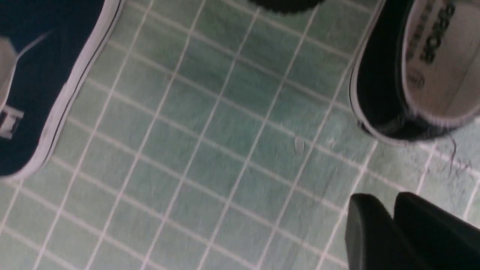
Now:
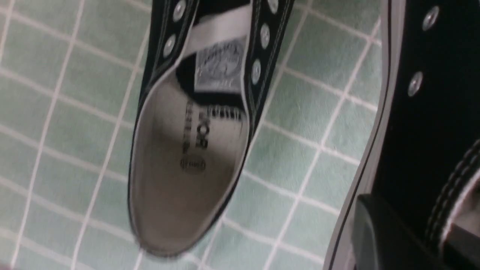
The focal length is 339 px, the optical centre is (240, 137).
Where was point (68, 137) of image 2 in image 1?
out of view
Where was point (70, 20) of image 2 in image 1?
[173, 185]
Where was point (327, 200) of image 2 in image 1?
out of view
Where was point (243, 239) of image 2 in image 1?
out of view
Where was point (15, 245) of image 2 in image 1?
out of view
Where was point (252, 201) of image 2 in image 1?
out of view
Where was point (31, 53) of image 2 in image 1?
[140, 206]
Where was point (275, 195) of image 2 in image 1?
out of view
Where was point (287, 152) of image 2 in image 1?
out of view
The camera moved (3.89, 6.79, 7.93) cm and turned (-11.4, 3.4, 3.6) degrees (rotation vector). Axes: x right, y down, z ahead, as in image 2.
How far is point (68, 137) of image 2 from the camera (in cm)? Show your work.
In image 1: out of view, so can't triangulate
Depth ~ 25.6 cm
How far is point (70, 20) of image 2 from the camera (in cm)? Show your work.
In image 1: (173, 185)
Lens distortion: small
With the camera's turn undone = (173, 185) rotated by (11.4, -3.4, -3.6) degrees = (154, 122)
Parallax in y = 122 - 20 = 102 px
Pixels from centre = 122 - 137 = -15 px
Depth = (focal length * move down - pixels from centre * move ahead) / parallax = (339 * 6.79 - (-15) * 7.93) / 102 = (2301.81 - (-118.95)) / 102 = 2420.76 / 102 = 23.7 cm
